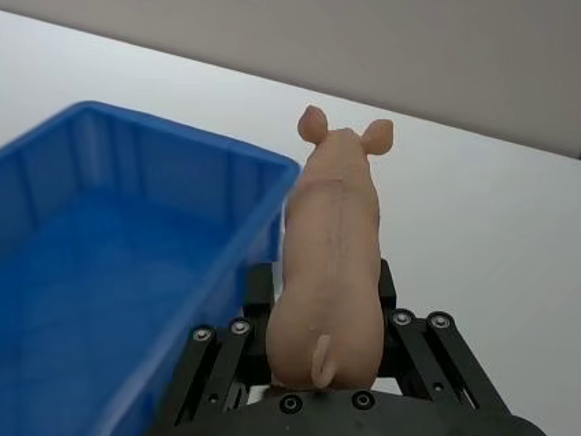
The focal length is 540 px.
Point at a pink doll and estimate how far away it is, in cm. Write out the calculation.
Location: (328, 251)
Endpoints: (282, 246), (380, 250)
Apparent span = √((380 − 282)² + (250 − 246)²) = 98 px
Actual span ≈ 2.7 cm
Depth = focal length × actual span / apparent span = 540 × 2.7 / 98 = 14.9 cm
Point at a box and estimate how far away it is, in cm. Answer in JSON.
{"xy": [32, 280], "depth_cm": 33.9}
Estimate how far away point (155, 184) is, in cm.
40.3
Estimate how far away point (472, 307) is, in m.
0.360
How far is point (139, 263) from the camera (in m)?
0.361
